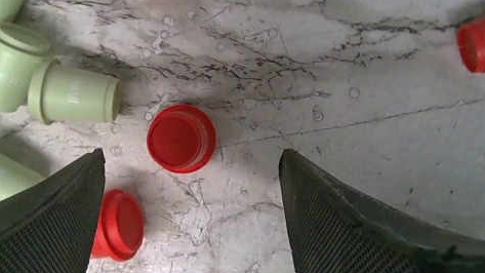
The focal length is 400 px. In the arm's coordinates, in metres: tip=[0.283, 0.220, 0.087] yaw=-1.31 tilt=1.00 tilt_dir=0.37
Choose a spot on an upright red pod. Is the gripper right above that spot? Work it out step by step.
Upright red pod: pixel (182, 139)
Going straight down, the gripper lands at: (199, 162)
Offset right in the picture ≈ -0.006 m
Offset up in the picture ≈ 0.011 m
Picture right, in the arm's axes = (cos(yaw), sin(yaw)) = (cos(-1.31), sin(-1.31)) = (0.258, -0.966)
Picture up, in the arm's axes = (-sin(yaw), cos(yaw)) = (0.966, 0.258)
Move = offset right × picture right + offset up × picture up = -0.006 × (0.258, -0.966) + 0.011 × (0.966, 0.258) = (0.009, 0.009) m
New position = tip + move = (0.283, 0.220) + (0.009, 0.009) = (0.292, 0.229) m
Distance to move = √(0.009² + 0.009²) = 0.013 m
Lined up (within 0.02 m)? 0.013 < 0.02, so yes
